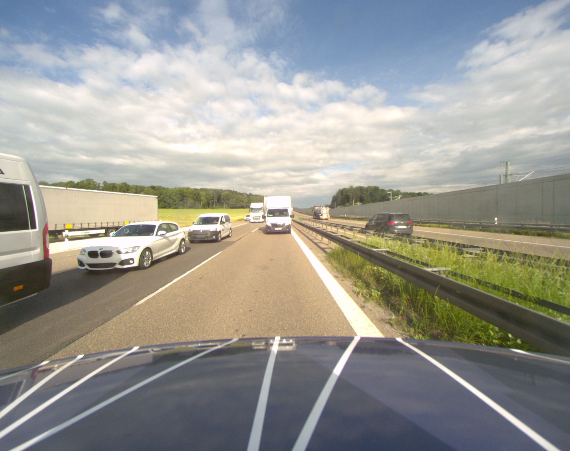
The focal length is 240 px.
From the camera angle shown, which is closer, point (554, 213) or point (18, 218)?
point (18, 218)

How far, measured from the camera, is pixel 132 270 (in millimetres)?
6455

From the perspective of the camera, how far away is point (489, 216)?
28853 mm

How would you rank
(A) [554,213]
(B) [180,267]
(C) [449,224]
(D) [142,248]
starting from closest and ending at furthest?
(D) [142,248], (B) [180,267], (A) [554,213], (C) [449,224]

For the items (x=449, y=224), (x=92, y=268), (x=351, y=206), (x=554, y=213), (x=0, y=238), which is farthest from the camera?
(x=351, y=206)

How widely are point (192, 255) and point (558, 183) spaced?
3111 cm

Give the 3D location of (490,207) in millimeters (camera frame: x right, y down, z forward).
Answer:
(24251, -2187, 28706)

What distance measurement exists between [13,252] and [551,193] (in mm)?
34233

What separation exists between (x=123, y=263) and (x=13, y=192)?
3.44 m

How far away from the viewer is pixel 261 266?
765 cm

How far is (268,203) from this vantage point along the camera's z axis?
1938cm

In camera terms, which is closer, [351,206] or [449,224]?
[449,224]

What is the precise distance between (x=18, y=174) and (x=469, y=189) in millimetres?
40210

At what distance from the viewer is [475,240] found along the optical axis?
15.1m

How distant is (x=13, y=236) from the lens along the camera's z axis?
317 cm

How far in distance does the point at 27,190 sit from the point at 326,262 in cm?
727

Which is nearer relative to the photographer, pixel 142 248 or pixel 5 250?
pixel 5 250

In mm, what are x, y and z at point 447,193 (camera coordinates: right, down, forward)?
(24120, -4833, 35780)

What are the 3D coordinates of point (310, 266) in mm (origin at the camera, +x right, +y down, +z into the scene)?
(783, 1299, 7639)

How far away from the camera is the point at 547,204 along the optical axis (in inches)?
894

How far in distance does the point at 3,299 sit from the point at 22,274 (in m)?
0.37

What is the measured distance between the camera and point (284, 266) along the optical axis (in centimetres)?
768

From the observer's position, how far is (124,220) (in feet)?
71.6
